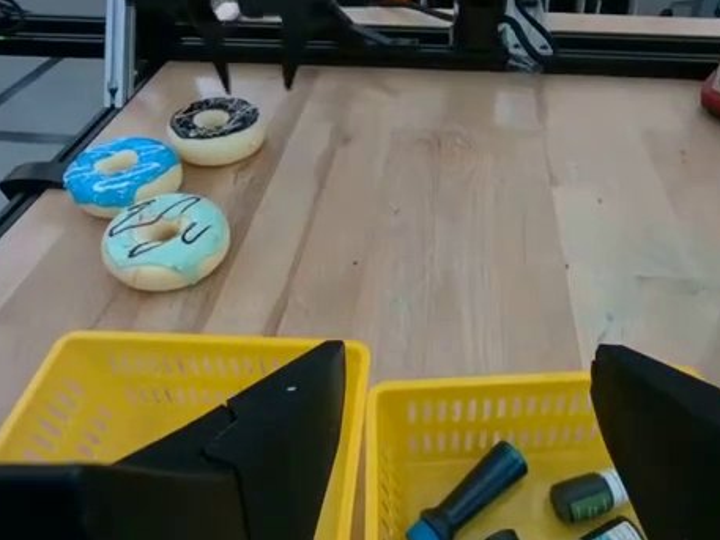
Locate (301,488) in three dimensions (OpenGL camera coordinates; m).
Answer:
(-0.009, -0.034, -0.081)

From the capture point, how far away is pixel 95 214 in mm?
409

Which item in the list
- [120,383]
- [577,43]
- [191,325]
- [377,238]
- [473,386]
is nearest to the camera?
[473,386]

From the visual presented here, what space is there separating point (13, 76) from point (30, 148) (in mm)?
739

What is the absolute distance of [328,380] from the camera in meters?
0.092

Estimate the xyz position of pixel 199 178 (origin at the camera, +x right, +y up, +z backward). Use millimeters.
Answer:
(-134, 77, -450)

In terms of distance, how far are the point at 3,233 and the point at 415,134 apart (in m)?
0.341

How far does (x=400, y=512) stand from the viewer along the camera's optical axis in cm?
23.6

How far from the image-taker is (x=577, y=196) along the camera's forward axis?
398 mm

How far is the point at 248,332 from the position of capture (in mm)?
329

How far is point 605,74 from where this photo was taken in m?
0.536

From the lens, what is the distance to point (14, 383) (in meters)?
0.317

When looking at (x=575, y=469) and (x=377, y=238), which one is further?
(x=377, y=238)

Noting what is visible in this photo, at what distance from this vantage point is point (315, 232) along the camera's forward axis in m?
0.390

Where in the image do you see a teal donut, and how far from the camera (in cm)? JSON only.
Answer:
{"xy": [167, 238], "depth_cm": 36.3}

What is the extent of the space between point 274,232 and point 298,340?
0.527 ft

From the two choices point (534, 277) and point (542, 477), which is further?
point (534, 277)

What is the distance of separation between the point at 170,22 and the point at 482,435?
57.3cm
